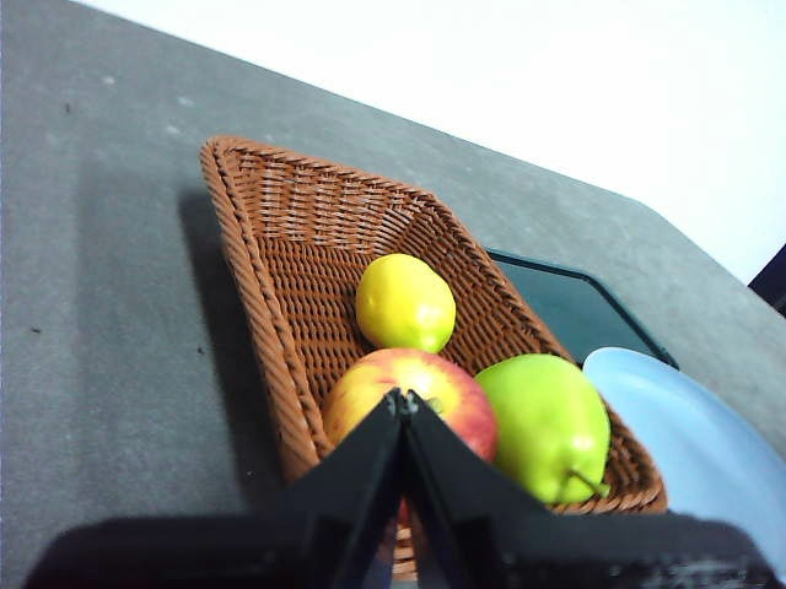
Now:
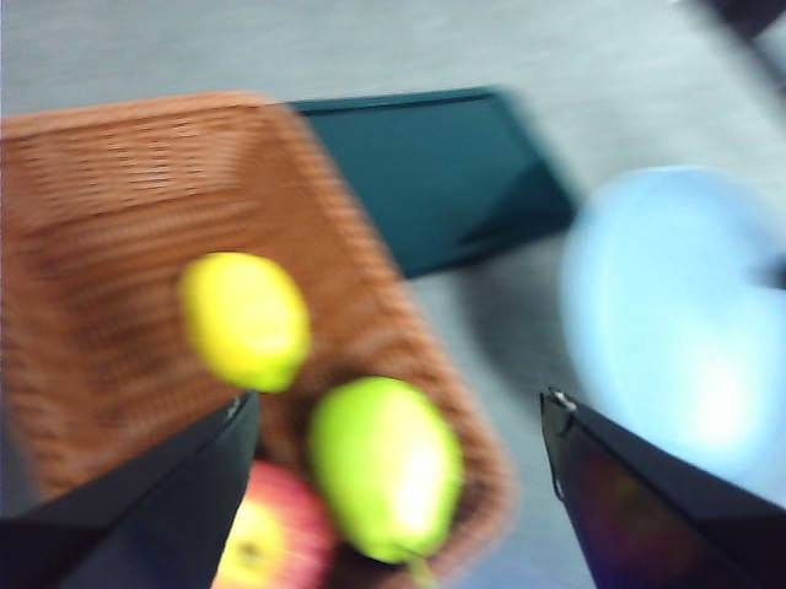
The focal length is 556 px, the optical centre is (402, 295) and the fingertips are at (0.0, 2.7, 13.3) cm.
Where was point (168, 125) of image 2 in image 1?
[362, 190]
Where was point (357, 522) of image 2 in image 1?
[525, 439]
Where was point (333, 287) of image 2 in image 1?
[470, 311]
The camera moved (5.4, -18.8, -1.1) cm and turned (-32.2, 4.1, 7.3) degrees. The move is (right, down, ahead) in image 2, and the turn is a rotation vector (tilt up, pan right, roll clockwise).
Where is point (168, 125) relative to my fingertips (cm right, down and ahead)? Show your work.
Match in image 1: (362, 190)
Lens distortion: small
Without the rotation = (362, 190) rotated by (32.2, -4.1, -7.3) degrees = (257, -212)
Disparity in y = -212 − 125 = -337 px
Pixels from centre = -212 − 295 = -507 px
Depth = (focal length × move down − pixels from centre × move ahead) / disparity = (556 × (-18.8) − (-507) × (-1.1)) / (-337) = (-10452.8 − 557.7) / (-337) = -11010.5 / (-337) = 32.7 cm
Right of the camera ≈ -13.6 cm
Down from the camera ≈ -9.9 cm
From the fingertips = (right, down, depth) − fingertips = (-13.6, -9.9, 32.7) − (0.0, 2.7, 13.3) = (-13.6, -12.6, 19.4) cm
Is that point where the fingertips would close? no
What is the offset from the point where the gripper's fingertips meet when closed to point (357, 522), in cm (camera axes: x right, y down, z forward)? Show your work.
Match in image 1: (525, 439)
Lens distortion: small
Without the rotation = (525, 439) rotated by (32.2, -4.1, -7.3) degrees = (482, 104)
Disparity in y = 104 − 522 = -418 px
Pixels from centre = 104 − 295 = -191 px
Depth = (focal length × move down − pixels from centre × move ahead) / disparity = (556 × (-18.8) − (-191) × (-1.1)) / (-418) = (-10452.8 − 210.1) / (-418) = -10662.9 / (-418) = 25.5 cm
Right of the camera = (x − centre x) × depth / focal length = (357 − 402) × 25.5 / 556 = -2.1 cm
Down from the camera = (y − centre y) × depth / focal length = (522 − 295) × 25.5 / 556 = 10.4 cm
From the fingertips = (right, down, depth) − fingertips = (-2.1, 10.4, 25.5) − (0.0, 2.7, 13.3) = (-2.1, 7.7, 12.2) cm
Is that point where the fingertips would close? no
